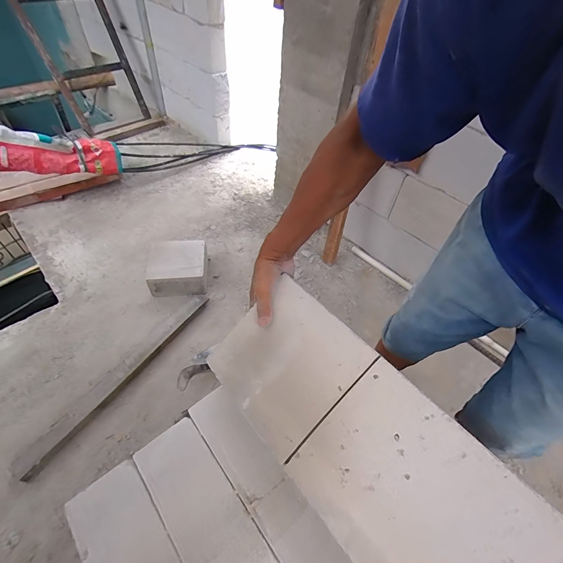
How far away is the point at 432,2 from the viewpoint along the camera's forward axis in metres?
0.210

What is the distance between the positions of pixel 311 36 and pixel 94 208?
1.159 m

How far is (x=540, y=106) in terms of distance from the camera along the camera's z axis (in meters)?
0.210

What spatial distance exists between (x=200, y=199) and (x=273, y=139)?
901mm

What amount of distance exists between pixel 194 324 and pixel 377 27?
103.1cm

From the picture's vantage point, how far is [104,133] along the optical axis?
1.851 metres

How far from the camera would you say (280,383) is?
457 mm

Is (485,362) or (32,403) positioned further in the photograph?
(485,362)

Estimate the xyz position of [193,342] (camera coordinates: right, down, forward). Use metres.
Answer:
(-0.298, 0.207, 1.053)

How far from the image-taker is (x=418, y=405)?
0.382m

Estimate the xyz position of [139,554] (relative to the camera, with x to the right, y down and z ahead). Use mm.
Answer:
(-188, 362, 413)

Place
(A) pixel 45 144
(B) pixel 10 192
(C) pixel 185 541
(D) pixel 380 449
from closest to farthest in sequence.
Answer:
(D) pixel 380 449 → (C) pixel 185 541 → (A) pixel 45 144 → (B) pixel 10 192

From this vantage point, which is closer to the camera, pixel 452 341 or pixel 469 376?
pixel 452 341

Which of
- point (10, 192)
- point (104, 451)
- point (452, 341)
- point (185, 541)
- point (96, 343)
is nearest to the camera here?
point (185, 541)

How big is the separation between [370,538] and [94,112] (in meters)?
2.876

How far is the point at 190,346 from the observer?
104.6cm

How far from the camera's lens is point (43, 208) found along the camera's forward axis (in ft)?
4.728

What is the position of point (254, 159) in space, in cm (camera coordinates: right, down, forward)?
(-16.4, -74.5, 189.4)

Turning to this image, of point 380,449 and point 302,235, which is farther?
point 302,235

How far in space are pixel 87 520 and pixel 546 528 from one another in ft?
1.804

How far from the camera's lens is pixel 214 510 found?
452 millimetres

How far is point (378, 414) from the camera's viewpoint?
0.397 meters

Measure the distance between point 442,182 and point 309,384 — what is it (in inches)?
33.45
